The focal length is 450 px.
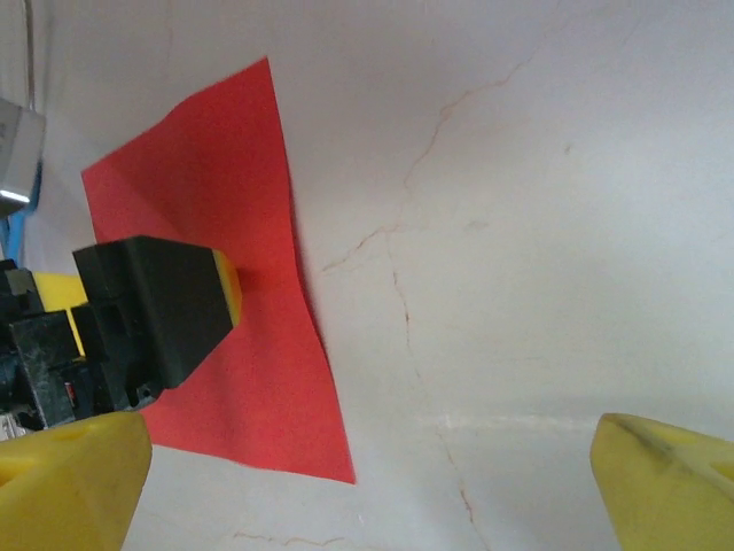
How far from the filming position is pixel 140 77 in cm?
25.1

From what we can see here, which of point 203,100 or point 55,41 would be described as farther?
point 55,41

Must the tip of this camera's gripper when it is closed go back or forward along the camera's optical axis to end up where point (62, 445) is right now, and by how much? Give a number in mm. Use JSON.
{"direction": "back", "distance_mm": 19}

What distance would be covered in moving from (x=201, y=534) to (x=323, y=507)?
0.13 metres

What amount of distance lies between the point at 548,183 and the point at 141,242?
0.14m

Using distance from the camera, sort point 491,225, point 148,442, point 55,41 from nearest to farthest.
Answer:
point 148,442
point 491,225
point 55,41

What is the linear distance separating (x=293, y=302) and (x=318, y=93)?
0.301 ft

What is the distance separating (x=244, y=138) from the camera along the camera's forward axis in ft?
0.69

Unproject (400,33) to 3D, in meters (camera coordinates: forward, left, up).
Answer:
(0.157, -0.013, 0.085)

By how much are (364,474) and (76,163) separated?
0.28m

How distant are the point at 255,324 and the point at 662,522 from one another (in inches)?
7.39

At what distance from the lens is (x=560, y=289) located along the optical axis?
0.462 feet

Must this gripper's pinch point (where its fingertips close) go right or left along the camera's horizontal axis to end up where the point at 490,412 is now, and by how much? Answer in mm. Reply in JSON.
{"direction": "right", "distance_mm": 44}

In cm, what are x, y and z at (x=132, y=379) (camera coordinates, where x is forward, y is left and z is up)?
(16.5, 8.5, -3.8)

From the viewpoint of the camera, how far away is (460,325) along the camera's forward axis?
0.16m

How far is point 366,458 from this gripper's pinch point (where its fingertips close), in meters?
0.12

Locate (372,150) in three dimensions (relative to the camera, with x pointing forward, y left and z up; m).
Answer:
(0.172, -0.003, 0.047)

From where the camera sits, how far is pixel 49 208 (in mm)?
351

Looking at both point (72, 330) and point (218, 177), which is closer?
point (72, 330)

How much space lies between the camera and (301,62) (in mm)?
184

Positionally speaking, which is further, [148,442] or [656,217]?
[656,217]

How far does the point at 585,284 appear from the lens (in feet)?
0.45

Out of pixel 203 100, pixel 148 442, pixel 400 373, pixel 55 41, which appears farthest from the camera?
pixel 55 41

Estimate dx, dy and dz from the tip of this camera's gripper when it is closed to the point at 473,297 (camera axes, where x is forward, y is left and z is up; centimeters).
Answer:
(6.4, -3.7, 2.6)

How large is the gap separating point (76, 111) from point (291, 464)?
0.882 feet

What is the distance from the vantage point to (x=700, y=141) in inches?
4.52

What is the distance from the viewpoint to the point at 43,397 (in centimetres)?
15.3
